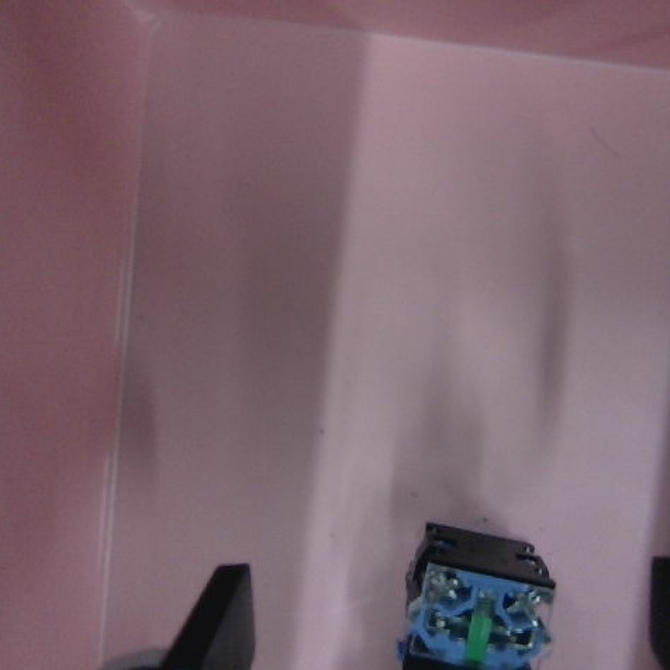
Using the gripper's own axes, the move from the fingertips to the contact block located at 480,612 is 0.9 cm right, 1.1 cm down and 0.2 cm forward.
